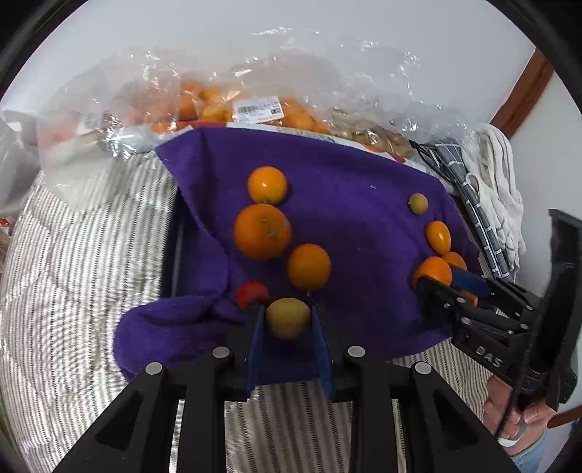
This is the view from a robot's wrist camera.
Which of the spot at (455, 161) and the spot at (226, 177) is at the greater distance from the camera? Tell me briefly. The spot at (455, 161), I'd say.
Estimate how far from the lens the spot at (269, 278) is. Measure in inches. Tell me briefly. Close to 6.3 inches.
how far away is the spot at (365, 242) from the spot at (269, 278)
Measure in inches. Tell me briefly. About 3.9 inches.
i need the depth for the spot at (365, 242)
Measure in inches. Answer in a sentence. That's 7.9 inches.
